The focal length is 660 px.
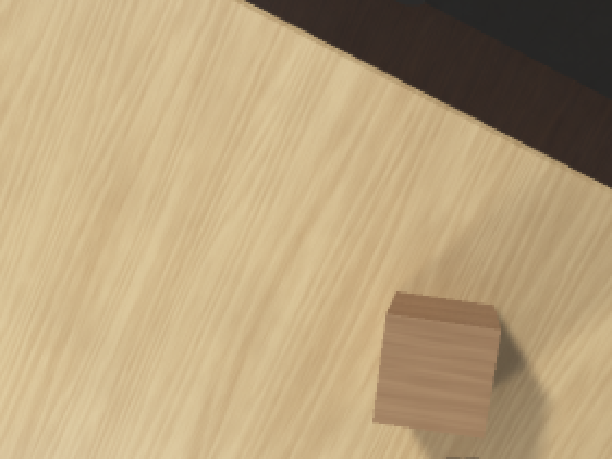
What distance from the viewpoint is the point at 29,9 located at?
275 millimetres

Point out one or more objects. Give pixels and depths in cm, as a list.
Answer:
- cube (436, 364): 21.5 cm

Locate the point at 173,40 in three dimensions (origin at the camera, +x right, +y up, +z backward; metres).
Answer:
(-0.046, 0.069, -0.264)

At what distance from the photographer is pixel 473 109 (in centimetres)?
96.6

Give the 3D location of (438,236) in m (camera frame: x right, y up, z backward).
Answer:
(0.052, -0.003, -0.249)

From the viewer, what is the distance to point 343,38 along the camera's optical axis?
99.9 cm

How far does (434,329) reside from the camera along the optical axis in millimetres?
214

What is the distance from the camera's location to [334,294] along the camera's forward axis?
0.855 ft

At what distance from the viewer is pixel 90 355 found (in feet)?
0.937

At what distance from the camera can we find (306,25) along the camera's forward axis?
39.75 inches

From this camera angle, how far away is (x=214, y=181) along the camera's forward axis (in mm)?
267
